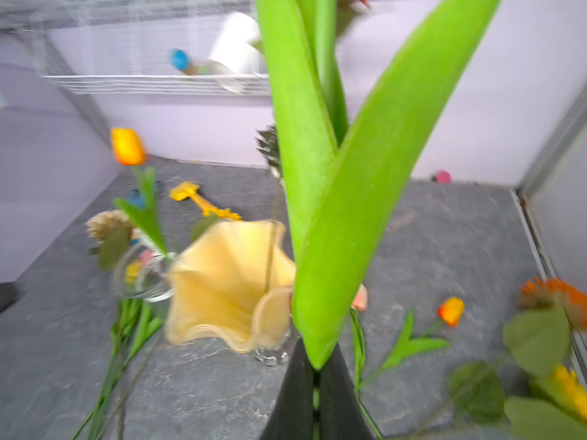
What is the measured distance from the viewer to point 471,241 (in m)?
0.486

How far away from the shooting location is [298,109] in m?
0.067

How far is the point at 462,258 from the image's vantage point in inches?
18.46

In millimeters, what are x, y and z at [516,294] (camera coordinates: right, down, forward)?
(400, 124, 413)

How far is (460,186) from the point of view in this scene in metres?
0.575

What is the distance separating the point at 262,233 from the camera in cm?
30.9

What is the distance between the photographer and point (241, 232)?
1.035 feet

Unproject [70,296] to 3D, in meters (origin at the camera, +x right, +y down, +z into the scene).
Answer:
(-0.476, 0.153, 0.576)

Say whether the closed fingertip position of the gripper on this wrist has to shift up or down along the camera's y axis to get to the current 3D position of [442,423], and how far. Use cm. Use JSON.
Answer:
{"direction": "down", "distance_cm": 21.8}

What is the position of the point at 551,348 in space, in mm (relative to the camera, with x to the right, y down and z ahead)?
(345, 161, 305)

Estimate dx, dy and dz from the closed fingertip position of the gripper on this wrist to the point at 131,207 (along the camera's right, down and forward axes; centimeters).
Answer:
(-20.9, -6.4, 22.8)

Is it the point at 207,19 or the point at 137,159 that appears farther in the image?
the point at 207,19

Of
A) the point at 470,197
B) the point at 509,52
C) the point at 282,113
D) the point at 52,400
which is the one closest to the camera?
the point at 282,113

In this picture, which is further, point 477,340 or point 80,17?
point 80,17

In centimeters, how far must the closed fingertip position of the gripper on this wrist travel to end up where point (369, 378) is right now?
35.6

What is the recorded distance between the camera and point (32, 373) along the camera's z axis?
0.487 metres

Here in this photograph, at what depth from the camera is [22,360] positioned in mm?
506

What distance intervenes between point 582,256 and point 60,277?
1.073 meters

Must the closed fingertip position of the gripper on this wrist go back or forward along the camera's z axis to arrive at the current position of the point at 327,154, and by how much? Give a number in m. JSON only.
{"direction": "back", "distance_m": 0.031}

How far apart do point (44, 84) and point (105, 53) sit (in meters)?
0.211

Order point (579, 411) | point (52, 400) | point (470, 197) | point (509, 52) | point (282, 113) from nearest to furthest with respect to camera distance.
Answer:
point (282, 113), point (579, 411), point (509, 52), point (52, 400), point (470, 197)

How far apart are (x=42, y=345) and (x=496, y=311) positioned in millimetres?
840

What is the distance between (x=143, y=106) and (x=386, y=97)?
0.851 m

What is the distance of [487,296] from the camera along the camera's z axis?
1.378 feet

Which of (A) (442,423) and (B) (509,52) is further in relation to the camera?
(B) (509,52)

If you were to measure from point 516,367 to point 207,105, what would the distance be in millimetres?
797

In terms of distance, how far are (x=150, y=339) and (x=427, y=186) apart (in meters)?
0.672
